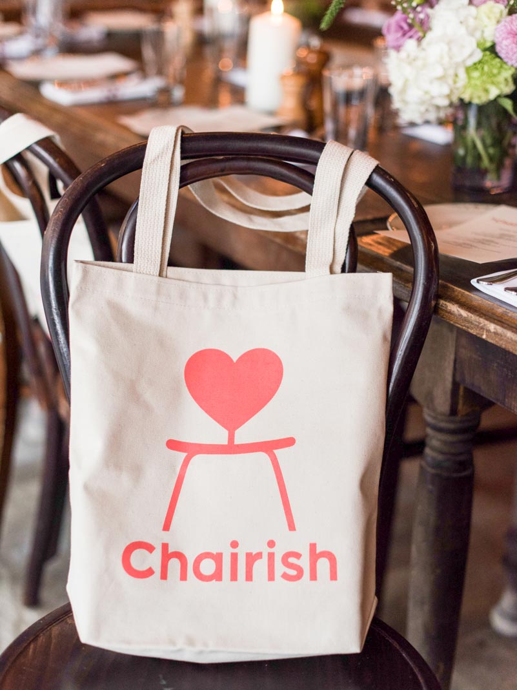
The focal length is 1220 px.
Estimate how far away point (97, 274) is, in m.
1.26
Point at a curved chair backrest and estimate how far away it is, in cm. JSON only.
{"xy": [248, 163], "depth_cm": 132.9}
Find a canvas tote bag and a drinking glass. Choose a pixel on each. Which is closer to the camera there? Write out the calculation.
Canvas tote bag: pixel (229, 437), depth ≈ 127.5 cm
Drinking glass: pixel (348, 104), depth ≈ 200.2 cm
Comparison: 127.5 < 200.2
Answer: canvas tote bag
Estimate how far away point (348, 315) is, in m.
1.27
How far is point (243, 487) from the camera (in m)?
1.28
